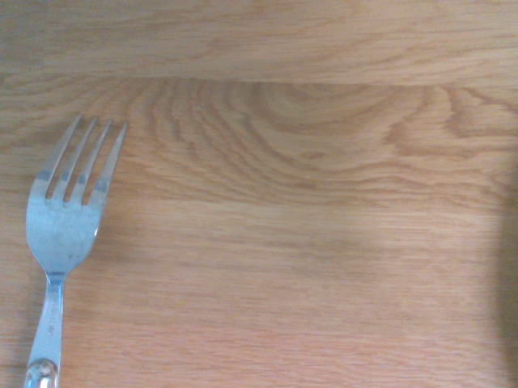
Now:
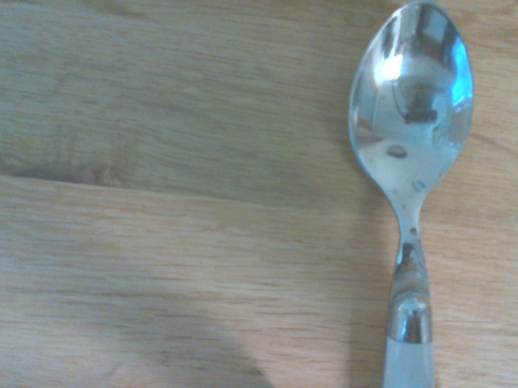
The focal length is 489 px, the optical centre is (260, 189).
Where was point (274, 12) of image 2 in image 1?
out of view
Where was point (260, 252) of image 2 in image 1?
out of view
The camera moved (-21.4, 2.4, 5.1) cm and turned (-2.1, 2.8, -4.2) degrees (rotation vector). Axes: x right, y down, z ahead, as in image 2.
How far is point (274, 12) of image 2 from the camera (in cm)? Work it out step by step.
Match in image 1: out of view, so can't triangulate
Depth by eye: about 16.6 cm
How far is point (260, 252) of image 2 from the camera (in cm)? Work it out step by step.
Match in image 1: out of view, so can't triangulate
Depth by eye: about 16.5 cm
